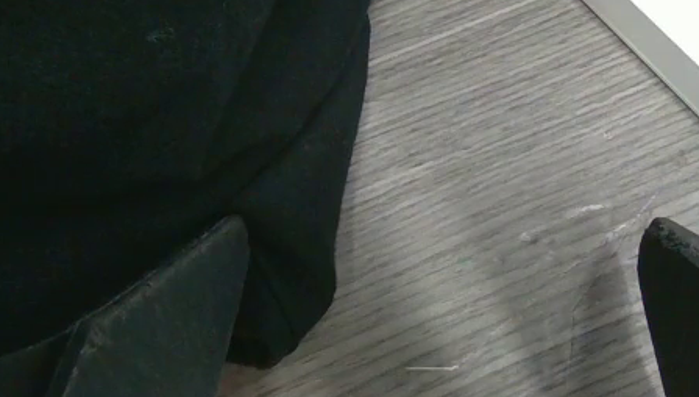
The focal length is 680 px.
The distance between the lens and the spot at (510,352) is 17cm.
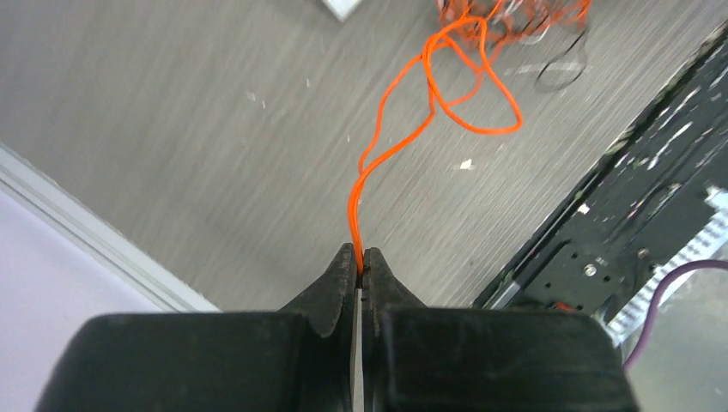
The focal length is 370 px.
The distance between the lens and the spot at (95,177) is 46cm.
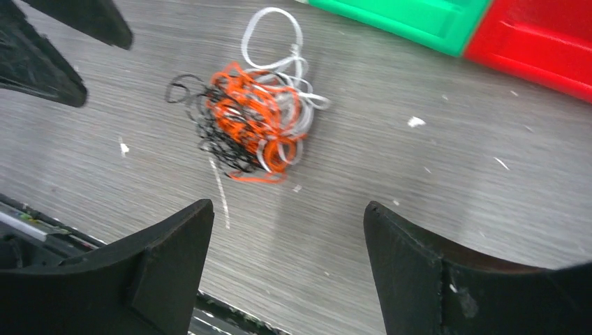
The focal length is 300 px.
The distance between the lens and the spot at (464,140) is 22cm.
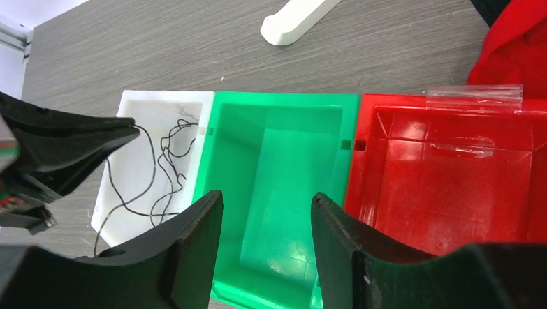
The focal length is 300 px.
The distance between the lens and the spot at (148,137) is 33cm.
